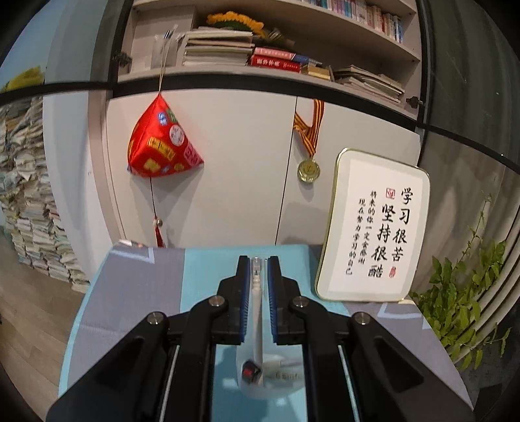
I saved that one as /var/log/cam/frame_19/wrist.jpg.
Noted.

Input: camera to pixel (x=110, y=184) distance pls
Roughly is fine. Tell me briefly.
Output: Its depth is about 469 millimetres.
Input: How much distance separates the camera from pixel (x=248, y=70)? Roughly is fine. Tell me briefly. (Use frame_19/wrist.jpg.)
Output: That's 408 millimetres.
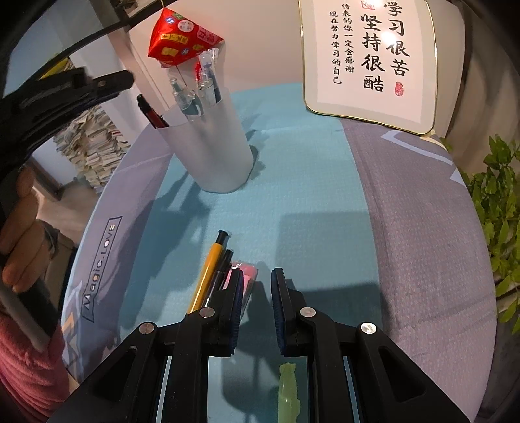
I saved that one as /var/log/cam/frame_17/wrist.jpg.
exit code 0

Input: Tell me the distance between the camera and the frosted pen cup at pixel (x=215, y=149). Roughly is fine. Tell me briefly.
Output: Maybe 165 millimetres.
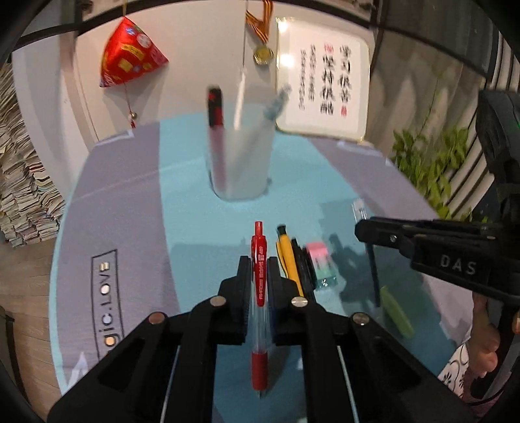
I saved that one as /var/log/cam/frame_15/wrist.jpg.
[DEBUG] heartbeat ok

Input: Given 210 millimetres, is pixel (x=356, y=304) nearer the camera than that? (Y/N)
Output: Y.
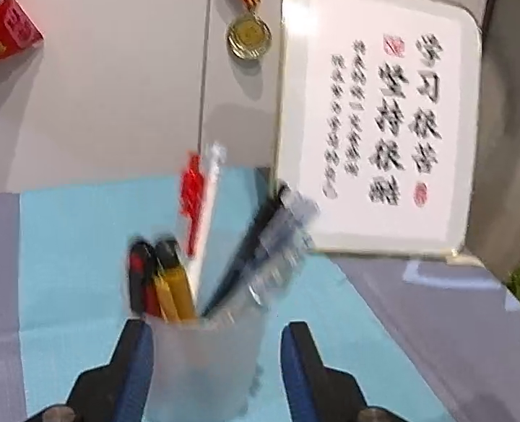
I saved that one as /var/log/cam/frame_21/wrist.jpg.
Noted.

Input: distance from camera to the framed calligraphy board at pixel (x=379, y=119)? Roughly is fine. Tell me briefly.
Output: Maybe 363 millimetres.
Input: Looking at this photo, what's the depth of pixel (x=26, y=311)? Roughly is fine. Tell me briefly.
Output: 273 millimetres.
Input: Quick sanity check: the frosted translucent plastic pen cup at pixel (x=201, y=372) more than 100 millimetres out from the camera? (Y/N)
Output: Y.
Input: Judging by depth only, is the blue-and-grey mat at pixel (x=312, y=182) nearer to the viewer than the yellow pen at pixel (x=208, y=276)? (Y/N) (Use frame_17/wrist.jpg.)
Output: N.
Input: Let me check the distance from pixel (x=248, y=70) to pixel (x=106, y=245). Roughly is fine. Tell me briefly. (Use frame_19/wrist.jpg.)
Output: Somewhere around 658 millimetres.
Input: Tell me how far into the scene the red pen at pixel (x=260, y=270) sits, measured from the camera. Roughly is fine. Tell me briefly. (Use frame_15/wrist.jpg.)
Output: Looks like 117 millimetres.
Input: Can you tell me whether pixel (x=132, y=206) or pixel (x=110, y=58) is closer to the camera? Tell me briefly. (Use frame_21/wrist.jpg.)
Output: I'd say pixel (x=132, y=206).
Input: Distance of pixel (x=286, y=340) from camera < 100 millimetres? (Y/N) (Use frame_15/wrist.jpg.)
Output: Y.
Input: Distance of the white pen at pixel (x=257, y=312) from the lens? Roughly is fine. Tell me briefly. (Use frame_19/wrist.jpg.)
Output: 110 millimetres.
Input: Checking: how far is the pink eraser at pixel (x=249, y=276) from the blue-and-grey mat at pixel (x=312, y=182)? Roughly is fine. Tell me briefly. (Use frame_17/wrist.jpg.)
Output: ~110 millimetres
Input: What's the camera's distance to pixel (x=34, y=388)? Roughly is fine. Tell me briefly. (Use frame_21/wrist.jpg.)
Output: Its depth is about 225 millimetres.
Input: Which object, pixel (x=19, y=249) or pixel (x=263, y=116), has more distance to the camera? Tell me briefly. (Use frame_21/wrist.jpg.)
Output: Probably pixel (x=263, y=116).
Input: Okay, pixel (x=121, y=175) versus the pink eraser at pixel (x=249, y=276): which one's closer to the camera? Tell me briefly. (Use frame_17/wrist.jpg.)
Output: The nearer one is the pink eraser at pixel (x=249, y=276).
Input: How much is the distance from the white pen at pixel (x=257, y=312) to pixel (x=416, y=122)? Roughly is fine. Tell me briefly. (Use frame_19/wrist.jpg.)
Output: Approximately 820 millimetres.
